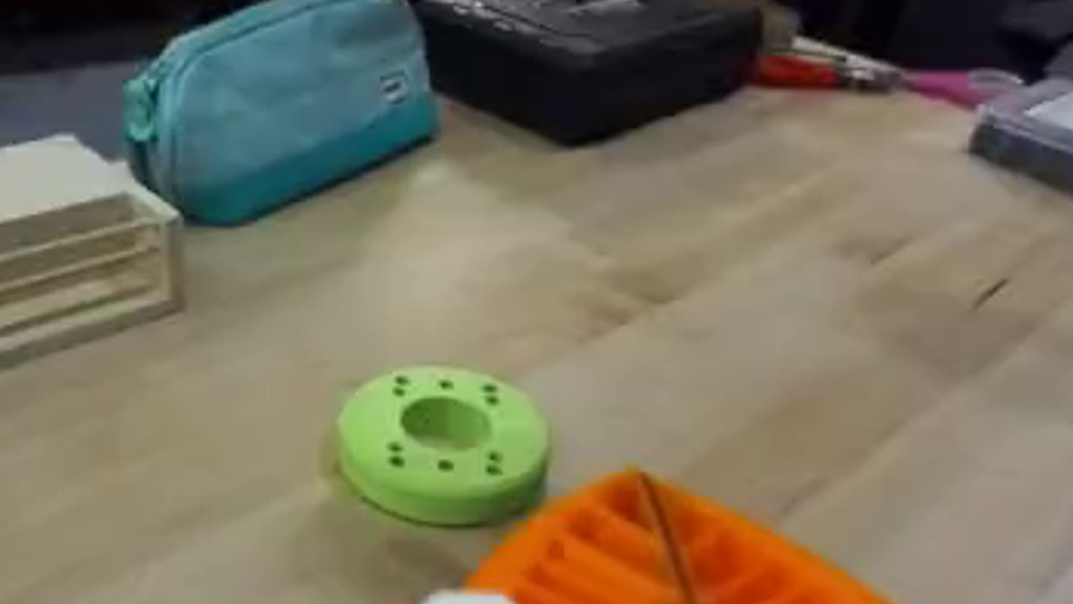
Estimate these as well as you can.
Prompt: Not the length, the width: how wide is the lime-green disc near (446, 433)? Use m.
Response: Around 0.085 meters, I'd say.

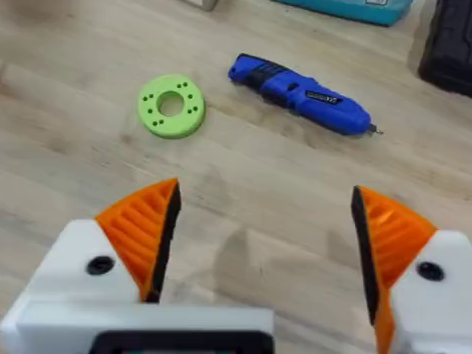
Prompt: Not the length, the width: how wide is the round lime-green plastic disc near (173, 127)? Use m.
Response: Around 0.088 meters, I'd say.

